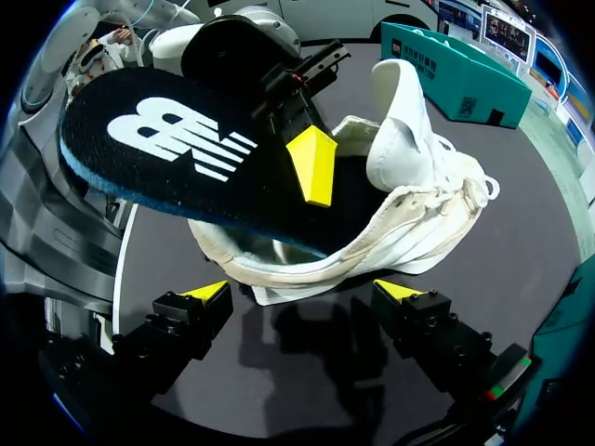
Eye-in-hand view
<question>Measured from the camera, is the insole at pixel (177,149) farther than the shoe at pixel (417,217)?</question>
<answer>no</answer>
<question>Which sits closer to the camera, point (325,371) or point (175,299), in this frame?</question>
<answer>point (175,299)</answer>
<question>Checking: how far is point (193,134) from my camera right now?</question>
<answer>approx. 2in</answer>
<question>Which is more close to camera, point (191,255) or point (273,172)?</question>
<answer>point (273,172)</answer>
